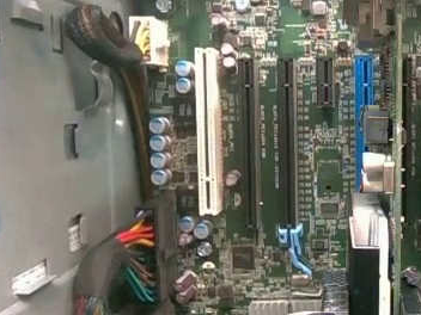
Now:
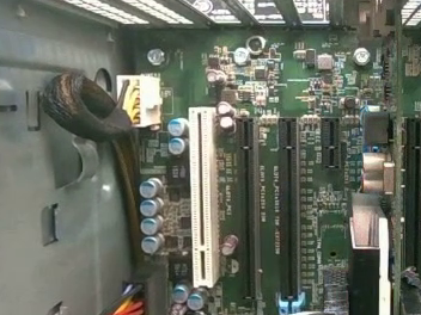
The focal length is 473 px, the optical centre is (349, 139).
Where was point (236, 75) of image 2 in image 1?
[237, 21]
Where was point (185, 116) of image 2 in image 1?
[191, 58]
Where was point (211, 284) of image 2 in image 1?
[215, 213]
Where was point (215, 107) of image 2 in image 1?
[219, 50]
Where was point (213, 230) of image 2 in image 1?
[217, 164]
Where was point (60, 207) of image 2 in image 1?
[79, 127]
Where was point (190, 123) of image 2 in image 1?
[196, 64]
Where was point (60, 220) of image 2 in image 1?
[79, 139]
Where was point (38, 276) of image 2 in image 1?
[62, 184]
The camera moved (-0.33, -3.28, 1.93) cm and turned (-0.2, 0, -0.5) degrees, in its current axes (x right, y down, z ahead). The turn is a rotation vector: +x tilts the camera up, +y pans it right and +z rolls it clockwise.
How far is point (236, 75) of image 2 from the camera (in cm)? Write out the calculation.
Same point in image 1: (237, 21)
Lens distortion: small
Corrected for the turn = (237, 21) rotated by (0.2, 0, 0.5) degrees = (238, 18)
Disparity in y = 18 - 75 = -57 px
Pixels from centre = 18 - 139 = -121 px
Depth = (focal length * move down - pixels from centre * move ahead) / disparity = (473 * (-3.28) - (-121) * 1.93) / (-57) = (-1551.44 - (-233.53)) / (-57) = -1317.91 / (-57) = 23.1 cm
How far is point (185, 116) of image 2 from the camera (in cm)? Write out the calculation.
Same point in image 1: (191, 58)
Lens distortion: small
Corrected for the turn = (191, 58) rotated by (0.2, 0, 0.5) degrees = (192, 55)
Disparity in y = 55 - 116 = -61 px
Pixels from centre = 55 - 139 = -84 px
Depth = (focal length * move down - pixels from centre * move ahead) / disparity = (473 * (-3.28) - (-84) * 1.93) / (-61) = (-1551.44 - (-162.12)) / (-61) = -1389.32 / (-61) = 22.8 cm
